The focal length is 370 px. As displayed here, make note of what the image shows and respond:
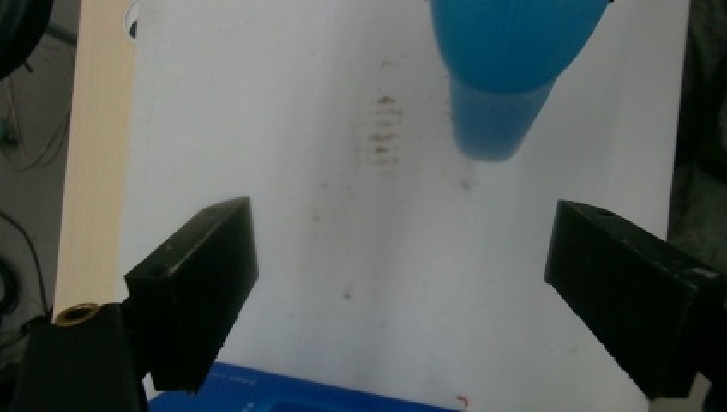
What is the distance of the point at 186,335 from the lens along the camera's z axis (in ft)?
0.23

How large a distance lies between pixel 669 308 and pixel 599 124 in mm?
293

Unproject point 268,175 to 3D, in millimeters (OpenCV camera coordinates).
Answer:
(-91, -29, 354)

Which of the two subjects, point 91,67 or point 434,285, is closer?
point 434,285

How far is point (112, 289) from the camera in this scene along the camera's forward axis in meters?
0.40

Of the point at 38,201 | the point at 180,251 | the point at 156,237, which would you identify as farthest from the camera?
the point at 38,201

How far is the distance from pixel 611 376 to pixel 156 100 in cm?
48.7

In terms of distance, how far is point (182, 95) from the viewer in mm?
372

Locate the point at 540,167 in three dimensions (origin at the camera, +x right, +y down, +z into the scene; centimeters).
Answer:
(14.9, -3.3, 31.3)

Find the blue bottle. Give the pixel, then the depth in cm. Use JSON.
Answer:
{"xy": [506, 69], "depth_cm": 10.8}

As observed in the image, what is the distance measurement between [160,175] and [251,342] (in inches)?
7.44

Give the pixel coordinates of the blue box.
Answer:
(299, 400)

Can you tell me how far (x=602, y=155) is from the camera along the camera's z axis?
1.002 ft

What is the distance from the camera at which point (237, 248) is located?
0.09 m

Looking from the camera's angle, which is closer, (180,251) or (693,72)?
(180,251)

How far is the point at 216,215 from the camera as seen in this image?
0.09 metres

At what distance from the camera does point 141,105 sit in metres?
0.38

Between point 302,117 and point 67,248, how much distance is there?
0.31m

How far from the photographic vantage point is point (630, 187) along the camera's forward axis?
0.989ft
